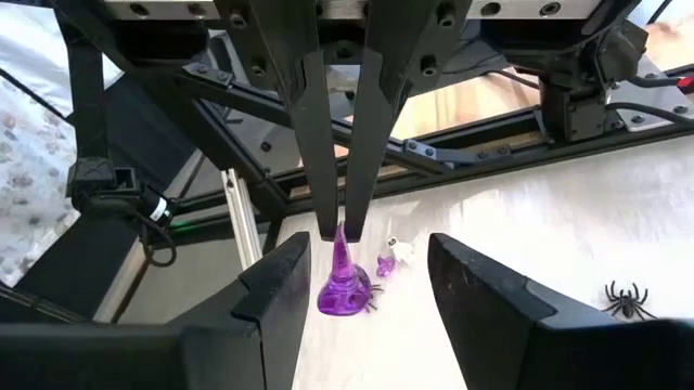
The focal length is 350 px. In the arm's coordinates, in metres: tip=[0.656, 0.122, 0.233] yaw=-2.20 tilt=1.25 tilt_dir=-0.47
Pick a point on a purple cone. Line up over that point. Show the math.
Purple cone: pixel (345, 291)
Going straight down, the gripper lands at: (377, 254)
Offset right in the image: about -0.009 m
Offset up in the image: about -0.015 m
Image right, in the arm's axes = (cos(yaw), sin(yaw)) = (cos(-2.20), sin(-2.20)) = (-0.589, -0.808)
Image up, in the arm's axes = (-sin(yaw), cos(yaw)) = (0.808, -0.589)
Move = offset right * image right + offset up * image up = -0.009 * (-0.589, -0.808) + (-0.015) * (0.808, -0.589) = (-0.007, 0.016) m
New position = tip + move = (0.656, 0.122) + (-0.007, 0.016) = (0.649, 0.138) m
Distance to move = sqrt((-0.007)^2 + 0.016^2) = 0.017 m
Already lined up (within 0.02 m)? 0.017 < 0.02, so yes
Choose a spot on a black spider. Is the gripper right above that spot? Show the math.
Black spider: pixel (627, 303)
Going straight down, the gripper lands at: (377, 254)
Offset right in the image: about 0.114 m
Offset up in the image: about 0.067 m, after correcting for the viewing angle (in raw pixels, the point is below the landing spot)
Image right, in the arm's axes = (cos(yaw), sin(yaw)) = (cos(-2.20), sin(-2.20)) = (-0.589, -0.808)
Image up, in the arm's axes = (-sin(yaw), cos(yaw)) = (0.808, -0.589)
Move = offset right * image right + offset up * image up = 0.114 * (-0.589, -0.808) + 0.067 * (0.808, -0.589) = (-0.013, -0.132) m
New position = tip + move = (0.656, 0.122) + (-0.013, -0.132) = (0.643, -0.010) m
Distance to move = sqrt((-0.013)^2 + (-0.132)^2) = 0.133 m
Lined up (within 0.02 m)? 0.133 >= 0.02, so no
